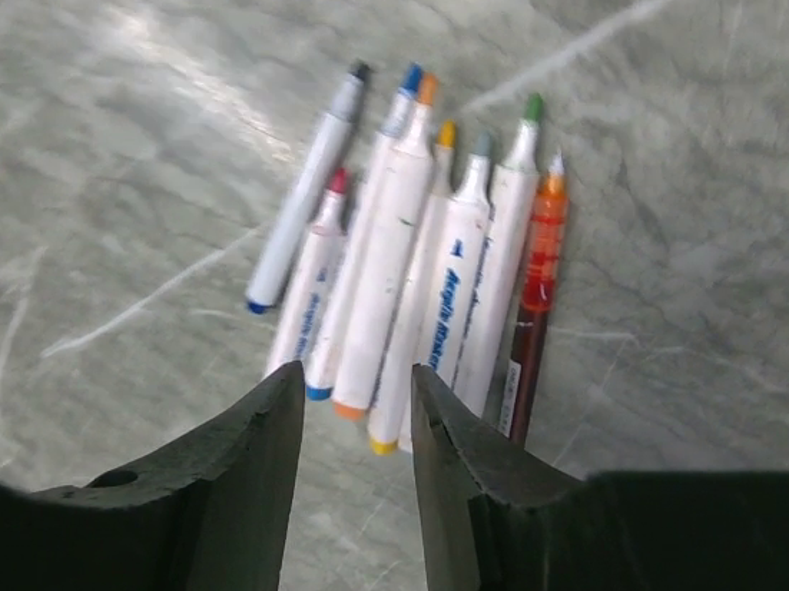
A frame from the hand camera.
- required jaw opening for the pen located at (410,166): 1.2 cm
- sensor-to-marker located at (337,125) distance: 16.9 cm
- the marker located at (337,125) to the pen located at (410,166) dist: 2.9 cm
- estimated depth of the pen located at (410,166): 15.8 cm
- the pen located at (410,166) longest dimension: 11.3 cm
